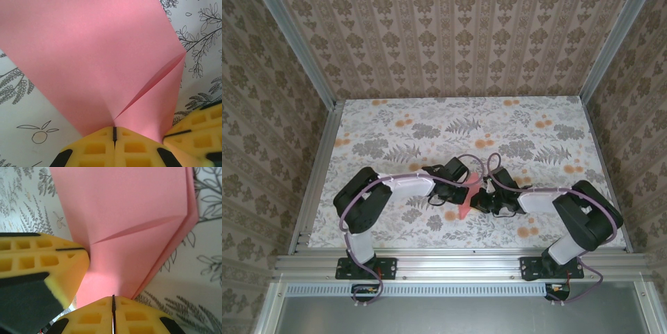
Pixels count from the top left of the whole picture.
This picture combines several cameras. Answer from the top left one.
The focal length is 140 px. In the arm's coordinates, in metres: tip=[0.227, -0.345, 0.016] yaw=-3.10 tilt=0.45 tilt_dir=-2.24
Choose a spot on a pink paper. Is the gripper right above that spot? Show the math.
Pink paper: pixel (97, 59)
Going straight down, the gripper lands at: (114, 132)
Error right in the picture ≈ -0.011 m
Error up in the picture ≈ 0.050 m
Picture right, in the arm's axes = (cos(yaw), sin(yaw)) = (cos(-3.10), sin(-3.10)) = (-0.999, -0.042)
Picture up, in the arm's axes = (-sin(yaw), cos(yaw)) = (0.042, -0.999)
Move = error right · picture right + error up · picture up = -0.011 · (-0.999, -0.042) + 0.050 · (0.042, -0.999) = (0.013, -0.049) m
Goal = tip + move = (0.227, -0.345) + (0.013, -0.049) = (0.240, -0.394) m
Distance to move = √(0.013² + (-0.049)²) = 0.051 m
Lined up (within 0.02 m)? 0.051 ≥ 0.02, so no
